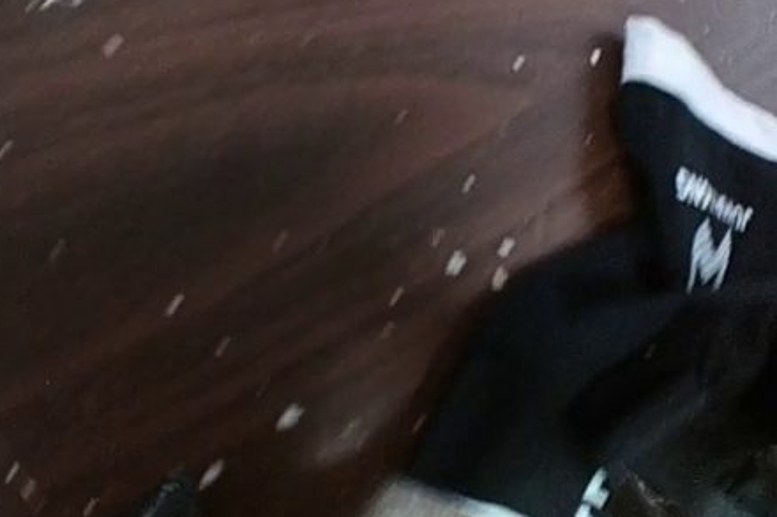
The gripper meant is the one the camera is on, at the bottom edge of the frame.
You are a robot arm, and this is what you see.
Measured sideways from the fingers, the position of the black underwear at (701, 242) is 0.08 m right.
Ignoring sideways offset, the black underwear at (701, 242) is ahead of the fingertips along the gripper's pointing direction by 0.07 m.
